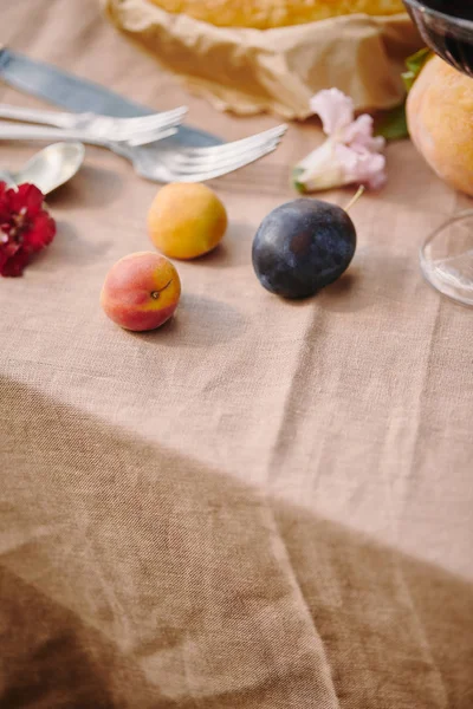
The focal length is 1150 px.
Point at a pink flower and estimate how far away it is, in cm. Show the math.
Pixel: (342, 148)
Edges: (341, 91), (341, 186)
Size in the image = 186 - 91 = 95 px
Real size ~ 4.8 cm
Distance = focal length * real size / size in the image = 1150 * 4.8 / 95 = 58.1 cm
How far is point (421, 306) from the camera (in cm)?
51.1
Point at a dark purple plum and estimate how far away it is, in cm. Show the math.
Pixel: (303, 247)
Edges: (259, 279), (348, 215)
Size in the image = sqrt((348 - 259)**2 + (279 - 215)**2) = 110 px
Real size ~ 4.8 cm
Distance = focal length * real size / size in the image = 1150 * 4.8 / 110 = 50.2 cm
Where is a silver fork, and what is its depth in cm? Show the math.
Pixel: (199, 157)
Edges: (114, 150), (277, 145)
Size in the image = sqrt((277 - 114)**2 + (150 - 145)**2) = 163 px
Real size ~ 8.5 cm
Distance = focal length * real size / size in the image = 1150 * 8.5 / 163 = 60.0 cm
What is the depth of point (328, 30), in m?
0.608
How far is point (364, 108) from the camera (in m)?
0.623
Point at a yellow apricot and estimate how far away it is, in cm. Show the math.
Pixel: (186, 220)
Edges: (149, 233), (224, 207)
Size in the image = sqrt((224 - 149)**2 + (233 - 207)**2) = 79 px
Real size ~ 3.7 cm
Distance = focal length * real size / size in the image = 1150 * 3.7 / 79 = 53.9 cm
